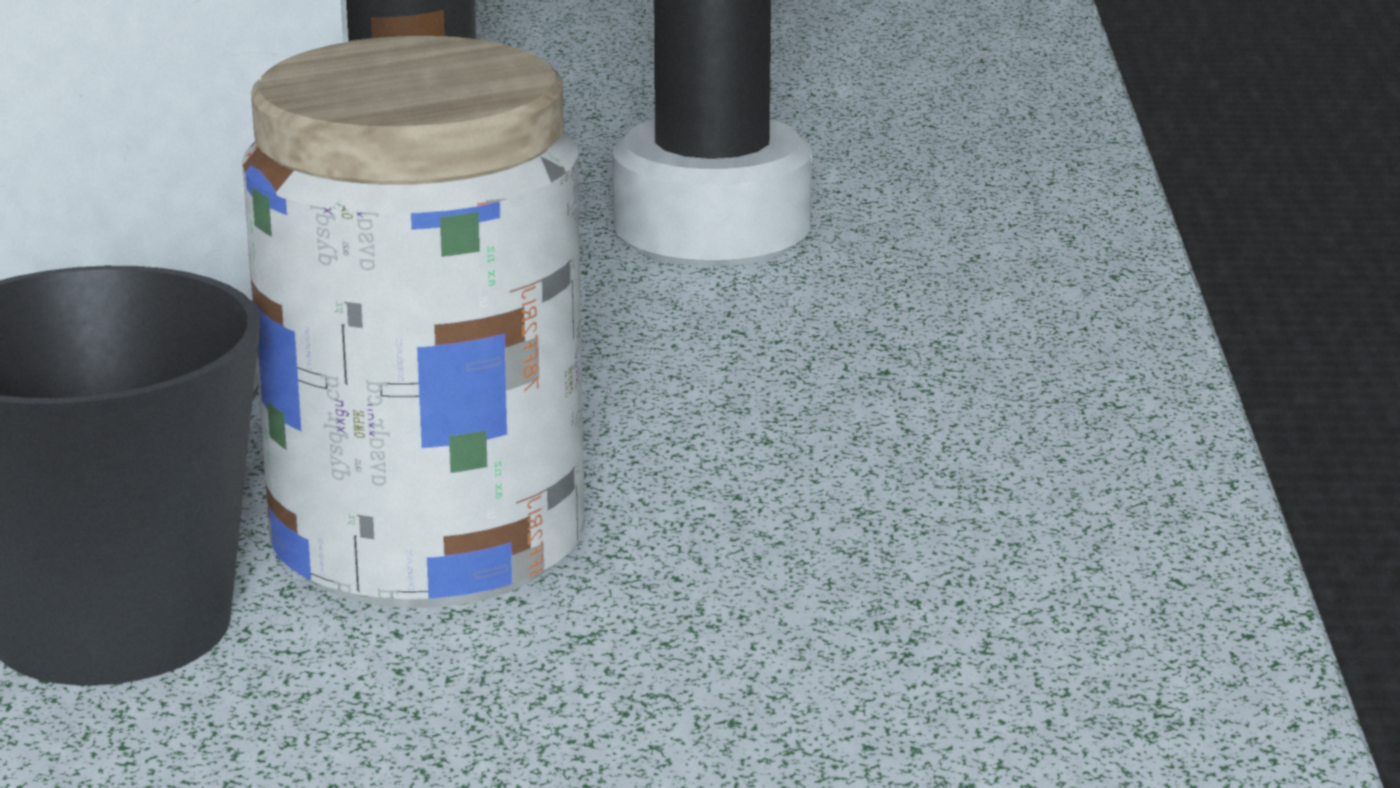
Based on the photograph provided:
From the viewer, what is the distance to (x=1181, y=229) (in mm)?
2724

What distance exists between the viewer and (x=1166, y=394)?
823 millimetres

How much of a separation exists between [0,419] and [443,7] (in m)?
0.39

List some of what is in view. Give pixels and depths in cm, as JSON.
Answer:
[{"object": "jar", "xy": [417, 317], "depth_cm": 66.1}]

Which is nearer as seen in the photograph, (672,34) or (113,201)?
(113,201)

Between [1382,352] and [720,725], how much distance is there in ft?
6.23

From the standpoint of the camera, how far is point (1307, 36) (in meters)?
3.33

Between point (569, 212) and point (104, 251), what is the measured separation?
0.728ft

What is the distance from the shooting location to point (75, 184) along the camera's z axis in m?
0.83

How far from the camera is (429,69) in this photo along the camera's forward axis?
687 millimetres

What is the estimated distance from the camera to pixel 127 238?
33.21 inches

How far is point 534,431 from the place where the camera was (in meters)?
0.69

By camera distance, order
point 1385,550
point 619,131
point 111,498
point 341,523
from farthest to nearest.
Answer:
1. point 1385,550
2. point 619,131
3. point 341,523
4. point 111,498

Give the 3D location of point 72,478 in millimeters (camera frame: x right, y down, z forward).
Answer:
(-146, 20, 631)

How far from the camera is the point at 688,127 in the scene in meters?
0.91

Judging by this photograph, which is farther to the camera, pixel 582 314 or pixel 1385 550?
pixel 1385 550

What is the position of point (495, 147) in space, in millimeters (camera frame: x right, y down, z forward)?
(-50, -60, 655)

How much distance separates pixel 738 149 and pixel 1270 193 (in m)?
2.00
